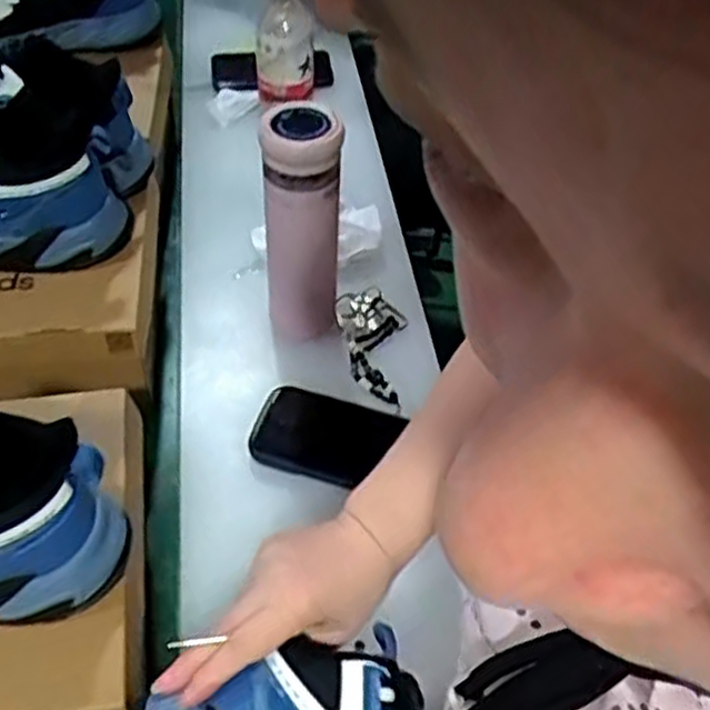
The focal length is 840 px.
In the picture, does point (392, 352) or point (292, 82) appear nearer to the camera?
point (392, 352)

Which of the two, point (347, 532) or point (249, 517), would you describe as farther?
point (249, 517)

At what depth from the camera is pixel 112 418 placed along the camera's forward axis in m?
0.641

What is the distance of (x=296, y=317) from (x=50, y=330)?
214mm

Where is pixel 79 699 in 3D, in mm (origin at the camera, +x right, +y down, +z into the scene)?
(-162, 202, 490)

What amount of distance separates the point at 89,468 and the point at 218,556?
0.200 m

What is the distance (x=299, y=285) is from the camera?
0.750 m

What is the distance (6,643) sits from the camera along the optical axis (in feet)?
1.675

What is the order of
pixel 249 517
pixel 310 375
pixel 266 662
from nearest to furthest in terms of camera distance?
pixel 266 662
pixel 249 517
pixel 310 375

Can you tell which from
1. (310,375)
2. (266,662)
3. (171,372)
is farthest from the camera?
(171,372)

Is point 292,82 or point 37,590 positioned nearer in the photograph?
point 37,590

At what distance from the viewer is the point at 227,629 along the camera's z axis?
1.618 ft

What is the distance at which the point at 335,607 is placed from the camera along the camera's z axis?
502mm

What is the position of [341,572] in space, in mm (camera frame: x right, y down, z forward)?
(-8, 130, 503)

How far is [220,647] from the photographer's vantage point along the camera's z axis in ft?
1.603

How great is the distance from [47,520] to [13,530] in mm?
18

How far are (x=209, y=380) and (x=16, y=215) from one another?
220 millimetres

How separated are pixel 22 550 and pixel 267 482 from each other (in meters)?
0.246

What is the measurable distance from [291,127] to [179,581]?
0.368 metres

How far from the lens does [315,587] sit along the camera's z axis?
49.3 cm

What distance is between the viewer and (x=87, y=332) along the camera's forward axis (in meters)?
0.700

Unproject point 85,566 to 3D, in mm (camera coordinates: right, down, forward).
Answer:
(-165, 129, 509)

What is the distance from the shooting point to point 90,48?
3.356ft
